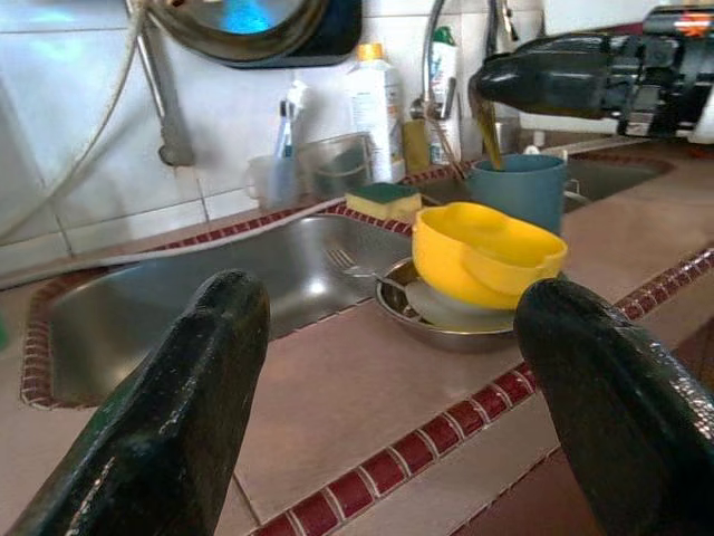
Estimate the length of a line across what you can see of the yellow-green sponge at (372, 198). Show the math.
Actual size ≈ 11.6 cm
Endpoints: (345, 195), (422, 206)
Size in the image = √((422 − 345)² + (206 − 195)²) = 78 px
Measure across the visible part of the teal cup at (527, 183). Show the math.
Actual size ≈ 8.1 cm
Endpoints: (477, 163), (564, 198)
Size in the image = √((564 − 477)² + (198 − 163)²) = 94 px
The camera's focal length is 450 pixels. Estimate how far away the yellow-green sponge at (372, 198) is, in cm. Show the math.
Distance from the camera = focal length × actual size / size in the image = 450 × 11.6 / 78 = 66.9 cm
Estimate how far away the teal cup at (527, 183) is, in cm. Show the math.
Distance from the camera = focal length × actual size / size in the image = 450 × 8.1 / 94 = 38.8 cm
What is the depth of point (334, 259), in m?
0.711
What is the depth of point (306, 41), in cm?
68.4
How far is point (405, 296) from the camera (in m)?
0.356
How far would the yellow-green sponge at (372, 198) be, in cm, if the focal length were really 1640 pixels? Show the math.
Distance from the camera = focal length × actual size / size in the image = 1640 × 11.6 / 78 = 243.9 cm
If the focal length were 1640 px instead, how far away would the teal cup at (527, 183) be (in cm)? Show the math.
Distance from the camera = focal length × actual size / size in the image = 1640 × 8.1 / 94 = 141.3 cm
